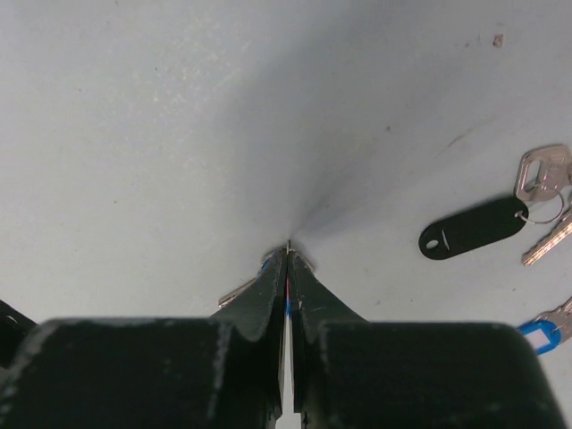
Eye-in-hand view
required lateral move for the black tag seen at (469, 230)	right
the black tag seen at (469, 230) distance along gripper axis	12 millimeters
